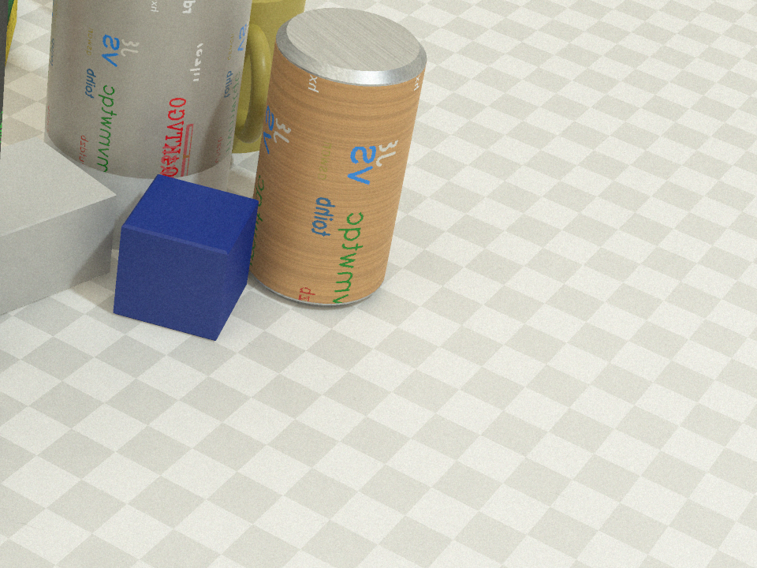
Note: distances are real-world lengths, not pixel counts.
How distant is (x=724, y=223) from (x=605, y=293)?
107 mm

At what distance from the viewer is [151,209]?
799mm

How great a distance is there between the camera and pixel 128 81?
0.81 meters

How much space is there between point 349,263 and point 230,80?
98 millimetres

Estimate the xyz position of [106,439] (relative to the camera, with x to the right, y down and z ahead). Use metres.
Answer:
(-0.109, 0.062, 0.742)

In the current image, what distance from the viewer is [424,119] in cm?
100.4

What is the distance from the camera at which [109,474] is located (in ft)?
2.38

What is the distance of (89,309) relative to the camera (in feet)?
2.67

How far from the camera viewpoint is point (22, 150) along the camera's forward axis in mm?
831

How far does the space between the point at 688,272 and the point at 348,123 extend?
0.728ft

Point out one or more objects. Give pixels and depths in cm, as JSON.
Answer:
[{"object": "can", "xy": [333, 154], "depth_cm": 79.2}]

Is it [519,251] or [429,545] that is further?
[519,251]

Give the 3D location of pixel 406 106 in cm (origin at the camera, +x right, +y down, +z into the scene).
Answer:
(1.2, -7.6, 79.4)

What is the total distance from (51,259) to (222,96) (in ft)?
0.35

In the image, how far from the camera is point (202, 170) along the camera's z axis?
84.5 centimetres

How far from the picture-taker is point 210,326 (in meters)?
0.80

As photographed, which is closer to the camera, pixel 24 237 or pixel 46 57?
pixel 24 237

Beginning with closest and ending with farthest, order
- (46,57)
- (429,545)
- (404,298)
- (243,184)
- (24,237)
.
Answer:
(429,545), (24,237), (404,298), (243,184), (46,57)
